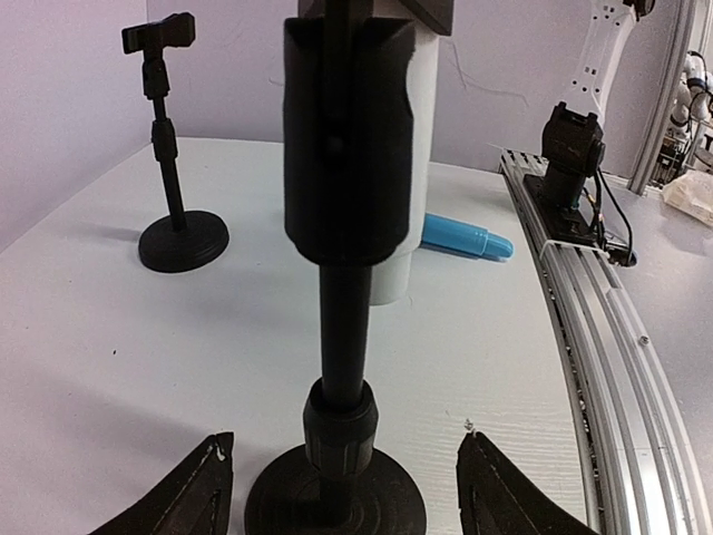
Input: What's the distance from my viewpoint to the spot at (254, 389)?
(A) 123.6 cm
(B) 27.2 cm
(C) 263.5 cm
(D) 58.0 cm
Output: (B)
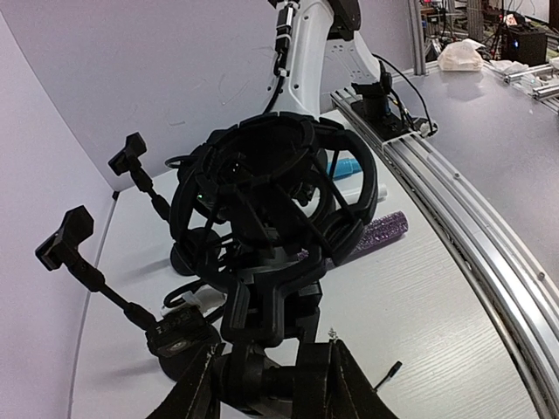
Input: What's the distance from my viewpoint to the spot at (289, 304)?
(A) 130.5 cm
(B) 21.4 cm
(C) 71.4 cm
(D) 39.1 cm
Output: (B)
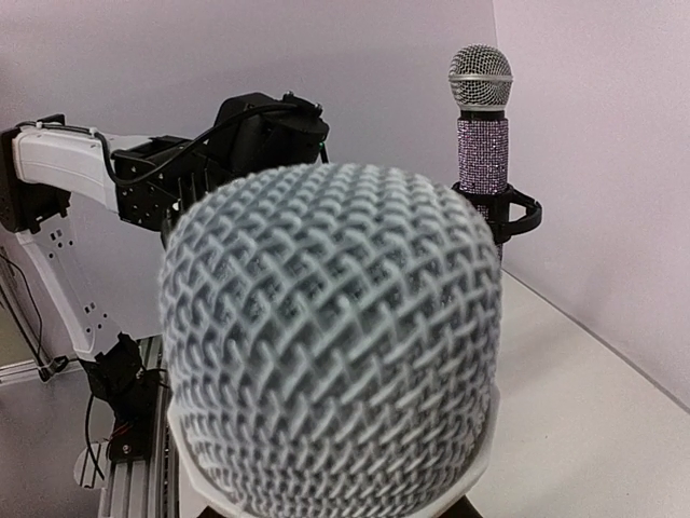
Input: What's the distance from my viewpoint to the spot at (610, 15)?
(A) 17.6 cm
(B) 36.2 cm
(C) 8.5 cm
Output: (B)
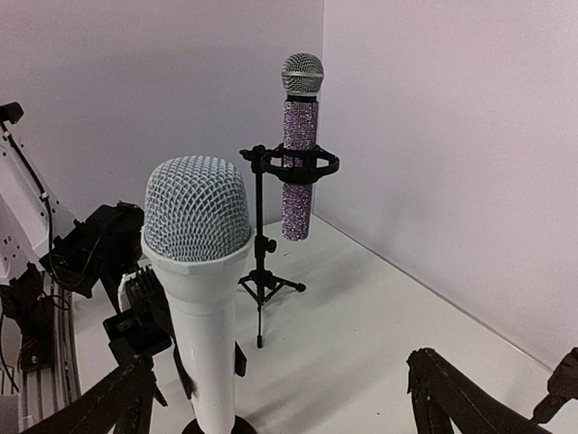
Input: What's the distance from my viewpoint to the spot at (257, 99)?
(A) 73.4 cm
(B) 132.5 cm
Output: (A)
